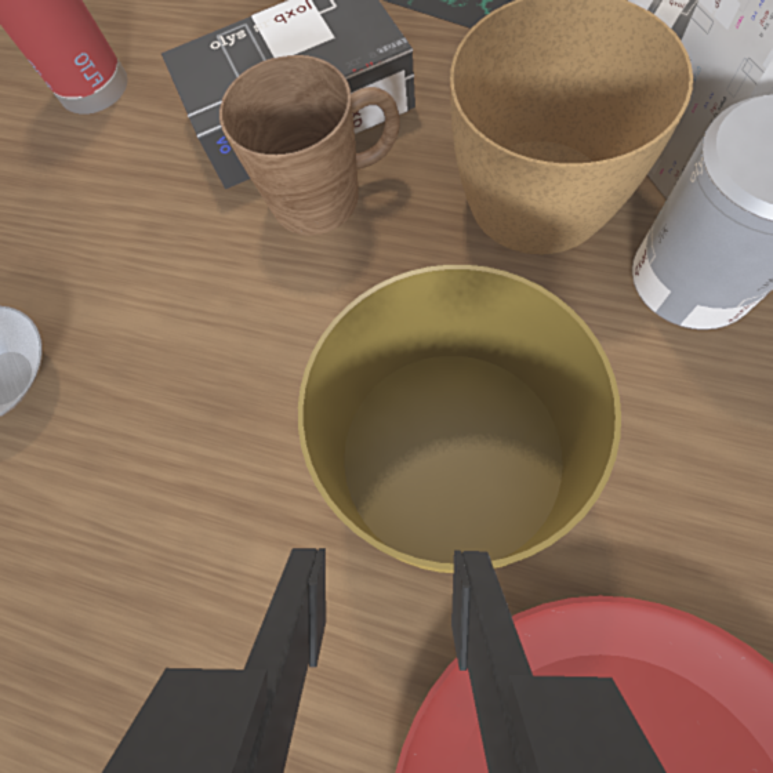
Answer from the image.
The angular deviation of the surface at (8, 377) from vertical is 90°.
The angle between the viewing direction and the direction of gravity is 21°.
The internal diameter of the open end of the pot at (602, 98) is 12.0 cm.
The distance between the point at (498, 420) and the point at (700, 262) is 13.3 cm.
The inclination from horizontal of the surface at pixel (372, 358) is 88°.
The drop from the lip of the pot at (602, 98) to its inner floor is 9.5 cm.
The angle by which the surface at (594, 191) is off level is 86°.
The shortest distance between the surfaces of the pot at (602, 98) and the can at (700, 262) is 1.5 cm.
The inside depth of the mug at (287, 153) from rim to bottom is 8.0 cm.
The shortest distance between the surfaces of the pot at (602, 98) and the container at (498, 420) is 6.5 cm.
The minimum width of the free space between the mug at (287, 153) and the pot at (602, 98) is 3.9 cm.
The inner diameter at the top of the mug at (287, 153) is 7.5 cm.
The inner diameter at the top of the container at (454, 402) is 12.9 cm.
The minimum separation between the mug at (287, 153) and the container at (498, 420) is 10.7 cm.
